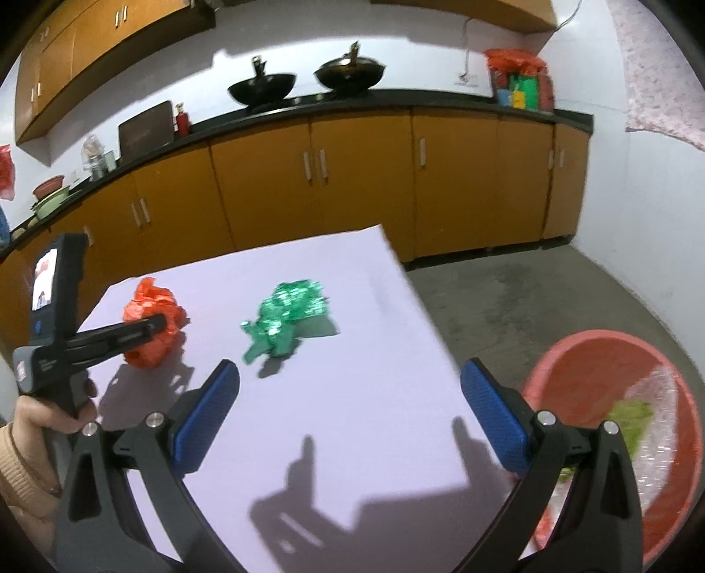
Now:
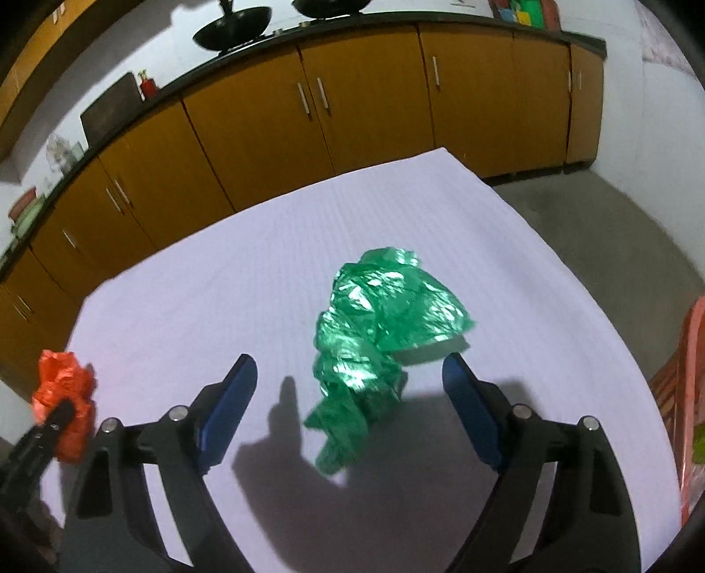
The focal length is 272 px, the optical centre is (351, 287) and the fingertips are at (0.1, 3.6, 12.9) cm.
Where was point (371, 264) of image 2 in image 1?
[295, 284]
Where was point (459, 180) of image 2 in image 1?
[373, 248]
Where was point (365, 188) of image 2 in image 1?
[319, 248]
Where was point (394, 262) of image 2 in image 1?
[306, 285]
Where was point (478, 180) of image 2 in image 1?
[387, 249]
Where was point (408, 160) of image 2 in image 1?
[351, 233]
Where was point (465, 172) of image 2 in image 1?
[380, 243]
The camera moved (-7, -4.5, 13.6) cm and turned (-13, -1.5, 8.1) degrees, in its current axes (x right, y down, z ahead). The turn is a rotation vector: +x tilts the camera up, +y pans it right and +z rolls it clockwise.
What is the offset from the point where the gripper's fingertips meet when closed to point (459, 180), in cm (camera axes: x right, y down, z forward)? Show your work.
Match in image 1: (373, 248)
Lens distortion: too large to triangulate
Depth by eye ~ 21.7 cm
Right of the camera ~ 9.8 cm
Down from the camera ~ -9.6 cm
From the fingertips = (right, down, depth) - fingertips = (9.8, -9.6, 21.7) - (0.1, 3.6, 12.9) = (9.7, -13.2, 8.8) cm
Would the fingertips close on that exact spot? no
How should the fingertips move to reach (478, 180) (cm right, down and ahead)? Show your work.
Match in image 1: (387, 249)
Lens distortion: too large to triangulate
Depth by eye ~ 20.7 cm
Right of the camera ~ 11.3 cm
Down from the camera ~ -9.4 cm
From the fingertips = (right, down, depth) - fingertips = (11.3, -9.4, 20.7) - (0.1, 3.6, 12.9) = (11.2, -13.0, 7.8) cm
Would the fingertips close on that exact spot? no
